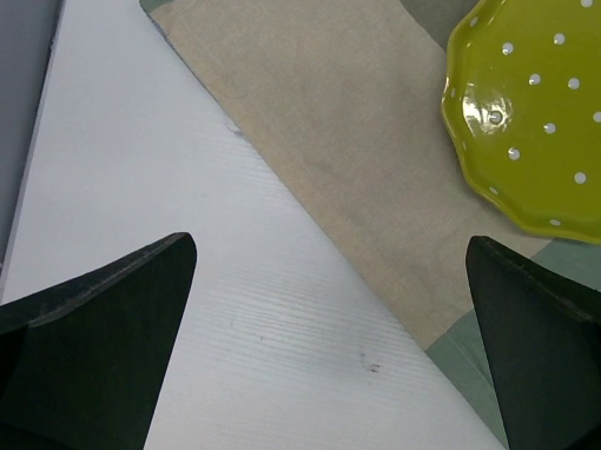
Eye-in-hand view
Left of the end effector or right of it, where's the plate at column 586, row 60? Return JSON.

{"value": "right"}

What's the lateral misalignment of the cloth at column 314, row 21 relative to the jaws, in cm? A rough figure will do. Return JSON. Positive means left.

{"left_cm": 2}

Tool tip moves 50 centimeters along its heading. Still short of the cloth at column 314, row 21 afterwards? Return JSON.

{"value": false}

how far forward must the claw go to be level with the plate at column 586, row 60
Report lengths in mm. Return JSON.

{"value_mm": 199}

